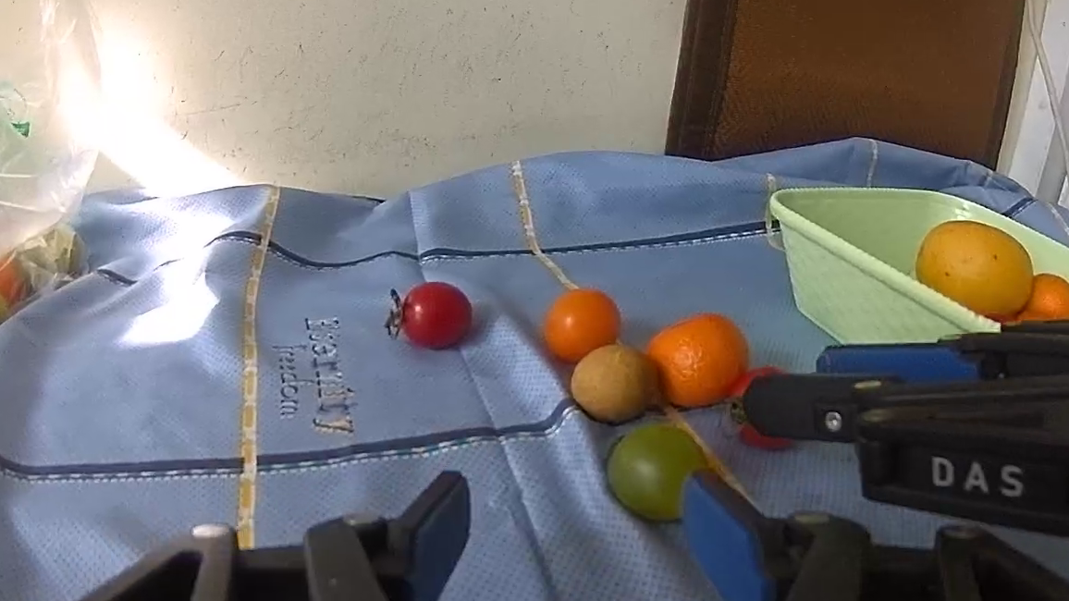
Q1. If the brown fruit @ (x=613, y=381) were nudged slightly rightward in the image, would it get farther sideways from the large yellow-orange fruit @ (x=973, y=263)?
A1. no

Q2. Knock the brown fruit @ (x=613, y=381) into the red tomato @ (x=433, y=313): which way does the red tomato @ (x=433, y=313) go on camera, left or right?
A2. left

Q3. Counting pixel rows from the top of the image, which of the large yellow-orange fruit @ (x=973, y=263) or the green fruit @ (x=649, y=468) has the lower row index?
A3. the large yellow-orange fruit

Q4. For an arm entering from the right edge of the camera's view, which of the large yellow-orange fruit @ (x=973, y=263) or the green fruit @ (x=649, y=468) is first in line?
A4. the large yellow-orange fruit

